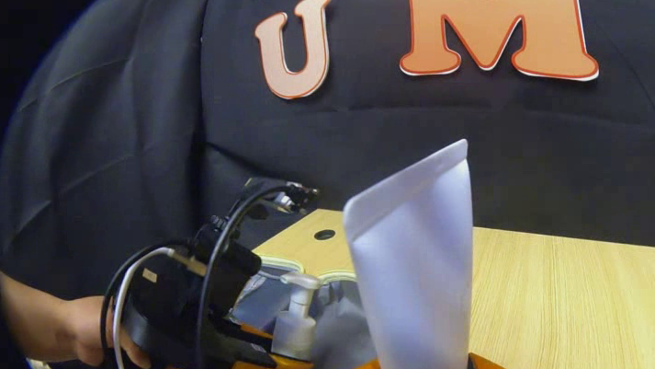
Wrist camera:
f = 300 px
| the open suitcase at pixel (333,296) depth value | 0.454m |
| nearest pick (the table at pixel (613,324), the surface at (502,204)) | The table at pixel (613,324) |
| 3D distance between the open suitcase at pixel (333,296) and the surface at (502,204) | 0.405m |
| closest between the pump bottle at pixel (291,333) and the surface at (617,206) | The pump bottle at pixel (291,333) |
